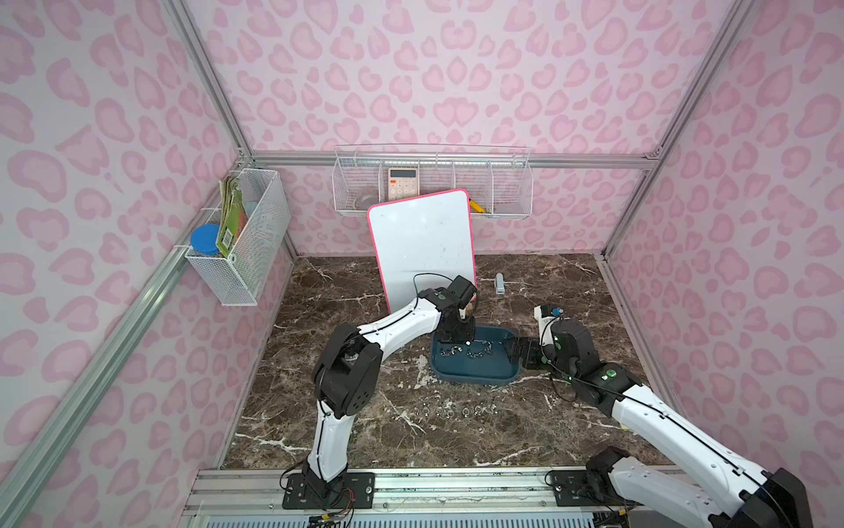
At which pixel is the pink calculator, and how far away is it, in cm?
(402, 181), 96.2 cm
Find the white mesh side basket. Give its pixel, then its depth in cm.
(255, 214), 79.3 cm
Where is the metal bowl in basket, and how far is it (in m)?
(365, 201), 0.948 m
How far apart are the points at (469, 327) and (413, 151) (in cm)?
54.0
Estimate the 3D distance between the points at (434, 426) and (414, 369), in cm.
16.6
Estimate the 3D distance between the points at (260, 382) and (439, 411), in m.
0.51
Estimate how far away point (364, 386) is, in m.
0.52
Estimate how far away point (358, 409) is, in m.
0.54
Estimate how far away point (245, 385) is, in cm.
96.8
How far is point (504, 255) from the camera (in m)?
1.23
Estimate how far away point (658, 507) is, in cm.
55.0
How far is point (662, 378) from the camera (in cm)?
96.8
